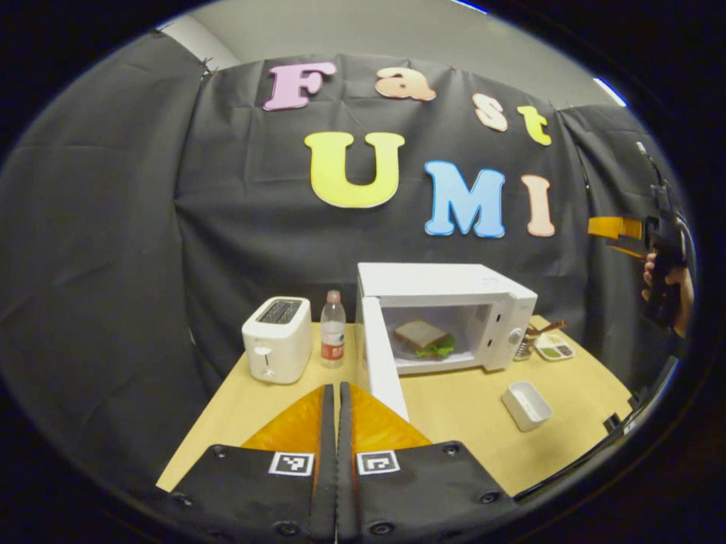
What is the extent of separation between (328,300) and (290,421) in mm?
516

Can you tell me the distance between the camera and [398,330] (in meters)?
0.701

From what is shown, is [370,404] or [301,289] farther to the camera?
[301,289]

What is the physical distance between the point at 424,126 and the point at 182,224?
1.000m

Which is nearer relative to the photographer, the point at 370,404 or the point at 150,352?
the point at 370,404

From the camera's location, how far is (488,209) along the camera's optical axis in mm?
862

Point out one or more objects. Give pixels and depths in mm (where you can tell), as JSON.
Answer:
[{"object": "small white rectangular tray", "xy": [527, 404]}, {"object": "white box-shaped microwave oven", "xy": [448, 302], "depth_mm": 508}, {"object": "pale wooden tabletop", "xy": [457, 412], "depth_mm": 451}, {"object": "red label", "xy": [333, 353], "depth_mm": 607}, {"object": "white two-slot toaster", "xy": [276, 338], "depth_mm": 481}]

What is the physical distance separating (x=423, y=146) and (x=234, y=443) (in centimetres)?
113.6

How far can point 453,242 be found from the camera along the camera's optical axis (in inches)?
35.11

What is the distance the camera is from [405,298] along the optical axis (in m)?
0.495

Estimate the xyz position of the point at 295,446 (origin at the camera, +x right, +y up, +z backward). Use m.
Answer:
(-0.024, -0.079, -0.069)

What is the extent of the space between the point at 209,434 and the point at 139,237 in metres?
0.638

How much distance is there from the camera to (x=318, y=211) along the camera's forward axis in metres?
0.782

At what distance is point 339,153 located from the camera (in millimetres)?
746

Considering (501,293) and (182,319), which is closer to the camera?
(501,293)

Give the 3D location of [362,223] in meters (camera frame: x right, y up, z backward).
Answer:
(0.001, 0.192, -0.821)

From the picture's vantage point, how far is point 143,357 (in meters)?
0.461

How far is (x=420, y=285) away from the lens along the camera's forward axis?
555 mm
